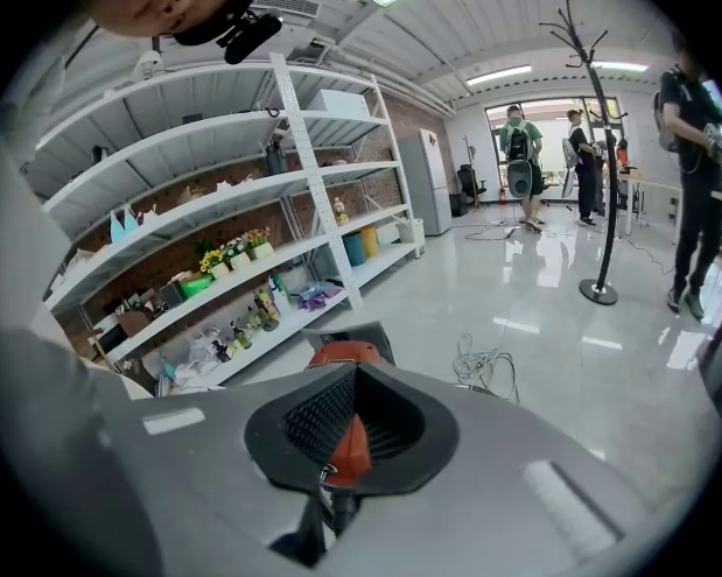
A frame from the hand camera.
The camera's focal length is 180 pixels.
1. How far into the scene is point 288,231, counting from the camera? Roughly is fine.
142 cm
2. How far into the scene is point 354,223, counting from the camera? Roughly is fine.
115 cm
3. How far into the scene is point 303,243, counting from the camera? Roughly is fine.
99 cm
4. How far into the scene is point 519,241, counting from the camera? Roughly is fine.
144 cm
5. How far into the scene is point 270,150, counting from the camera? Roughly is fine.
75 cm
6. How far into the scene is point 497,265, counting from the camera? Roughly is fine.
121 cm
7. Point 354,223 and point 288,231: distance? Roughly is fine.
64 cm
